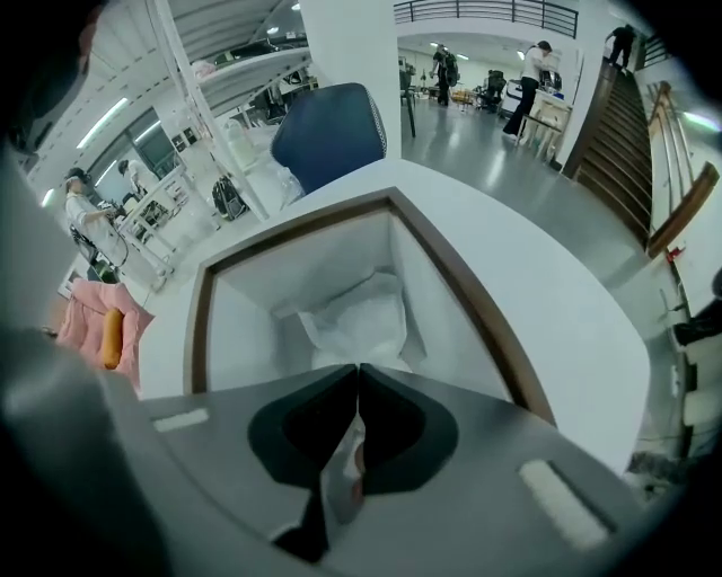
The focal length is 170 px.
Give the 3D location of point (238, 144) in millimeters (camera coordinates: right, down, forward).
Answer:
(-511, -582, 507)

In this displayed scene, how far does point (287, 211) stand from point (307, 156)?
17.33 inches

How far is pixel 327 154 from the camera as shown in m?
0.481

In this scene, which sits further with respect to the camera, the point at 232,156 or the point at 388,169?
the point at 232,156

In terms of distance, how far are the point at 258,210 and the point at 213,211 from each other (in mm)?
1960

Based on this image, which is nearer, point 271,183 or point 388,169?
point 388,169

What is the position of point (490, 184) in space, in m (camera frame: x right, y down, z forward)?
(0.974, -0.740, 0.991)

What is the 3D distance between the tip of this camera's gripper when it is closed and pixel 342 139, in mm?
598

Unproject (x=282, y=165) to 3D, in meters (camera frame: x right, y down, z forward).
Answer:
(-0.304, -0.463, 0.559)

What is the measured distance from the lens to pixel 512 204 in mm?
880

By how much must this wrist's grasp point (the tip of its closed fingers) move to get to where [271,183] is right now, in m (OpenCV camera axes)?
(-0.414, -0.526, 0.583)

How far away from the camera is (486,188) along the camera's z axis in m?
0.974

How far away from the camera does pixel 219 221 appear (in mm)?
1642

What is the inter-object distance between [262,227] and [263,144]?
0.990 metres

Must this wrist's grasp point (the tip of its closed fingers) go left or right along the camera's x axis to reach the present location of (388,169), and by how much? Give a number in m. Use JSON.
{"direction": "right", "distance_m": 0.056}

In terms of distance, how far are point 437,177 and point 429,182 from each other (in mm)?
23

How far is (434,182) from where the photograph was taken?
230 mm

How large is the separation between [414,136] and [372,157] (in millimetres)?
1678

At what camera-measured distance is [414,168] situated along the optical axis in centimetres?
25.6

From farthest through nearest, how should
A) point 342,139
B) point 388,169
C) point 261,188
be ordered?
point 261,188, point 342,139, point 388,169

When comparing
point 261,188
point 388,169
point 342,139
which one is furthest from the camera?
point 261,188

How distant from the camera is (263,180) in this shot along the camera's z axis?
65.9 cm

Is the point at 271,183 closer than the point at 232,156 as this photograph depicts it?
No

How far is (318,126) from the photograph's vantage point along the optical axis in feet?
1.424

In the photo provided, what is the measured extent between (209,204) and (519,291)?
10.595ft

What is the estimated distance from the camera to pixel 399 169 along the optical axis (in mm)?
258
